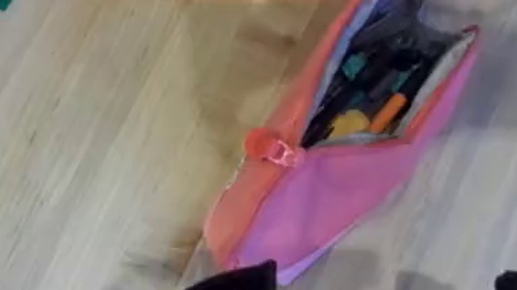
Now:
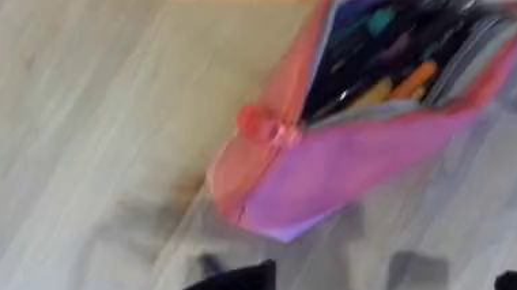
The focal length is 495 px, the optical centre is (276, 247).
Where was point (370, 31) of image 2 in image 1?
[347, 76]
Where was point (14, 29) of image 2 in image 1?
[15, 111]
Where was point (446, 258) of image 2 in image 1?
[445, 285]
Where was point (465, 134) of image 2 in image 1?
[449, 164]
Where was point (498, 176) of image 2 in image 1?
[486, 201]
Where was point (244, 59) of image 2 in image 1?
[230, 116]
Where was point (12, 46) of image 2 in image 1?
[15, 127]
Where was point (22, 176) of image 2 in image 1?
[30, 246]
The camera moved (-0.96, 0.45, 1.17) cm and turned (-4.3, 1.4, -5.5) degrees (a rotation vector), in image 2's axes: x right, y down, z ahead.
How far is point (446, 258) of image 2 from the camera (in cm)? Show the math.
In image 1: (445, 285)
Lens distortion: small
Corrected for the turn = (445, 285) rotated by (4.3, -1.4, 5.5) degrees = (428, 263)
Shift in x = 428 - 446 = -18 px
Pixels from centre = 428 - 276 = 152 px
Depth = (focal length * move right - pixels from centre * move ahead) / shift = (495 * (-0.96) - 152 * 1.17) / (-18) = (-475.2 - 177.84) / (-18) = -653.04 / (-18) = 36.3 cm
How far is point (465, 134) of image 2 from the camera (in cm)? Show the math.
In image 1: (449, 164)
Lens distortion: small
Corrected for the turn = (449, 164) rotated by (4.3, -1.4, 5.5) degrees = (447, 143)
Shift in x = 447 - 465 = -18 px
Pixels from centre = 447 - 276 = 171 px
Depth = (focal length * move right - pixels from centre * move ahead) / shift = (495 * (-0.96) - 171 * 1.17) / (-18) = (-475.2 - 200.07) / (-18) = -675.27 / (-18) = 37.5 cm
